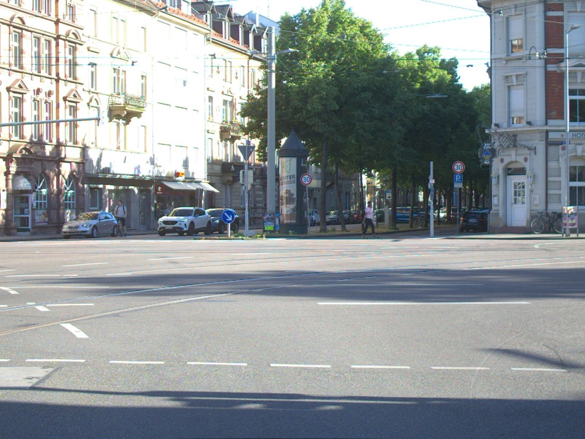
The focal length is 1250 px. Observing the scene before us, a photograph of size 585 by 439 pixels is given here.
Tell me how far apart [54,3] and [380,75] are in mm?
19274

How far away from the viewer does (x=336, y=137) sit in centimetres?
7035

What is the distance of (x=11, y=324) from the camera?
13960mm

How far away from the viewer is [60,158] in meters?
72.2

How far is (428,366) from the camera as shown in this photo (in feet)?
36.4

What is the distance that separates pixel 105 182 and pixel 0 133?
42.2 ft

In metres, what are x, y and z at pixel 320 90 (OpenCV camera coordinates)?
(1.50, -6.81, 66.37)

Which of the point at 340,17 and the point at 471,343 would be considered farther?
the point at 340,17

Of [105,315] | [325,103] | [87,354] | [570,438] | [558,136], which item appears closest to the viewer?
[570,438]

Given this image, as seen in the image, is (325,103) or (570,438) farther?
(325,103)

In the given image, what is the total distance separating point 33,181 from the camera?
68157 mm

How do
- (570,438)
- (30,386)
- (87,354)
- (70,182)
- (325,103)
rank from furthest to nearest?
(70,182), (325,103), (87,354), (30,386), (570,438)

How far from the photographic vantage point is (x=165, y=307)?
53.4ft

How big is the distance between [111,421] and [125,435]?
457 mm

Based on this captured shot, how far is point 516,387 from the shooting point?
1000cm

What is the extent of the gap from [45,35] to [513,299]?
5660 cm

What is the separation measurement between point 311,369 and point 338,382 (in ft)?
2.14

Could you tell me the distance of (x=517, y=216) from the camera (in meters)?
59.5

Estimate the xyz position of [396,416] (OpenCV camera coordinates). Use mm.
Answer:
(709, 1336, 8575)

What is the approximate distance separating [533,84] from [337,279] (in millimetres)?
39185

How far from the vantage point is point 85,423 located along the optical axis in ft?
26.7

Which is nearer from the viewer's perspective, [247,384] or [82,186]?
[247,384]

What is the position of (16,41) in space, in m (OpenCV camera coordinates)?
(-14.88, -9.55, 67.26)
